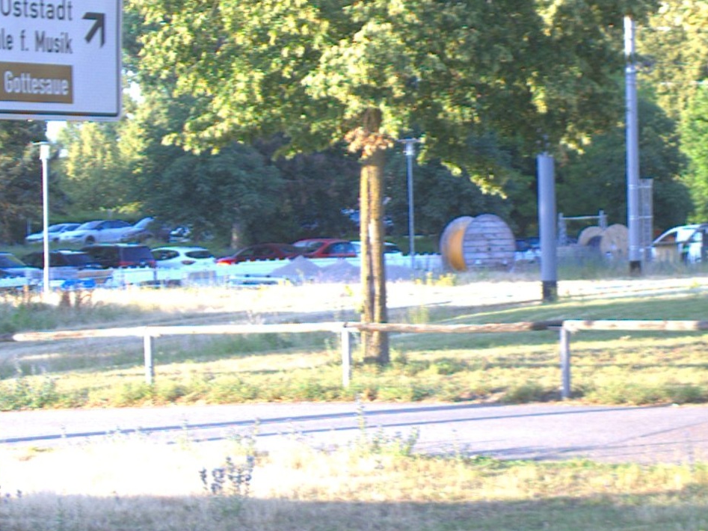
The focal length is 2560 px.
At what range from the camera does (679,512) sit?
13.8 metres

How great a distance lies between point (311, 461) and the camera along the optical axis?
17444 millimetres

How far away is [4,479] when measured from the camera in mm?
16539

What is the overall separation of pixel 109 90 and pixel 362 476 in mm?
3008

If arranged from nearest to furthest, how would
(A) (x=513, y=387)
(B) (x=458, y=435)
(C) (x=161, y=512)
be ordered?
(C) (x=161, y=512) → (B) (x=458, y=435) → (A) (x=513, y=387)

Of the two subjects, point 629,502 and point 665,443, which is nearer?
point 629,502

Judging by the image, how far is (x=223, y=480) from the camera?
16298mm

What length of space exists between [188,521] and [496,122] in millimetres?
11913

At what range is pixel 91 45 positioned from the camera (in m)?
15.6

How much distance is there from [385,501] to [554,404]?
6542 millimetres

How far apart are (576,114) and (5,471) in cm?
1072

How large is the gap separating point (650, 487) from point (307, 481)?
7.22 feet

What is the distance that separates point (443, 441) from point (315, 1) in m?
7.20

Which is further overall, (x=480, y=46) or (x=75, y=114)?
(x=480, y=46)

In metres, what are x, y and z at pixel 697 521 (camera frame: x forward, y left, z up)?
(13.53, -1.80, -1.34)

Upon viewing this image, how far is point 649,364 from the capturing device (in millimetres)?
25215

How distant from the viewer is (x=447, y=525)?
45.4ft

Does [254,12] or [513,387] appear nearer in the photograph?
[513,387]

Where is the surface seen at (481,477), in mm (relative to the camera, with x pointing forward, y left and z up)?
(16424, -819, -1345)

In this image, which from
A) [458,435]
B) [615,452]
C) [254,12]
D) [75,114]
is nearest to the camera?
[75,114]

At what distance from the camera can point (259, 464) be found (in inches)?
688

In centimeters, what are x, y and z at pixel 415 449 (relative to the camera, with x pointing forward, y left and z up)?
(1734, -41, -123)

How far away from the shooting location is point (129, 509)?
14287 mm
